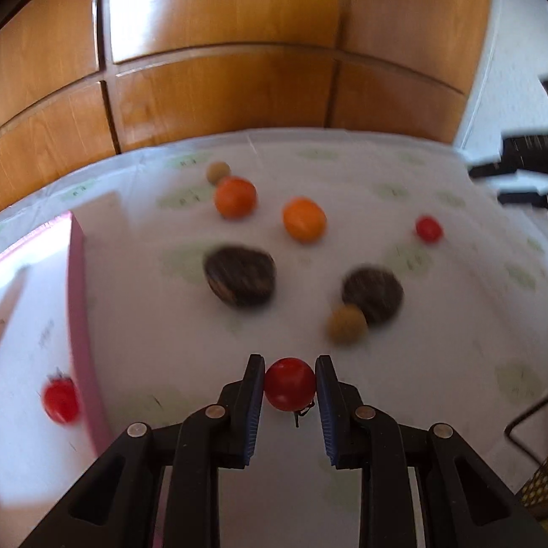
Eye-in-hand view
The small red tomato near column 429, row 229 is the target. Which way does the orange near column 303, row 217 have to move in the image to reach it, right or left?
right

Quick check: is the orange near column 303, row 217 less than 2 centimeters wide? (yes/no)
no

